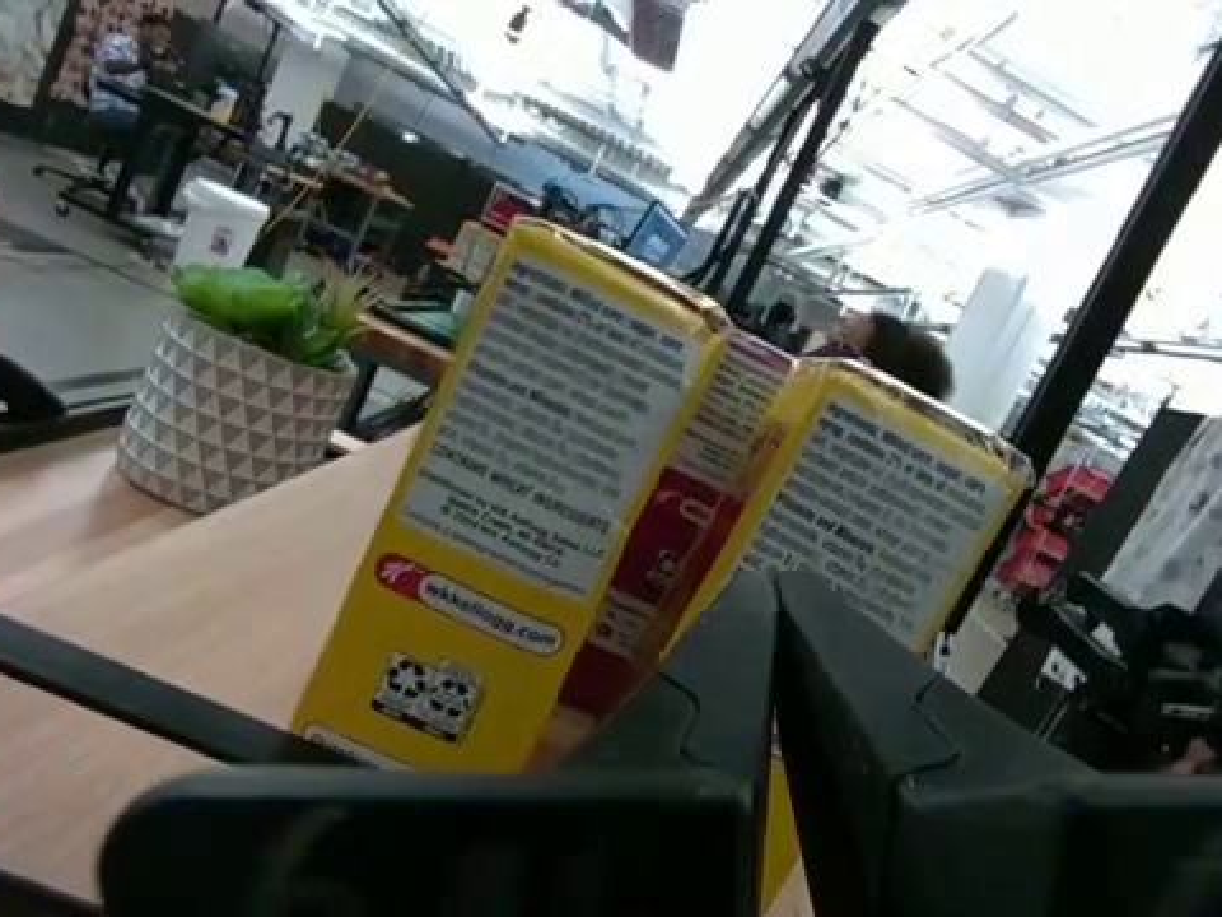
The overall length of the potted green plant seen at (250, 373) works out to 17.4 cm.
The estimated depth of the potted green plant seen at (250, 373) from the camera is 56.3 cm.
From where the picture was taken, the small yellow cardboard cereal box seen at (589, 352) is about 15.4 cm away.
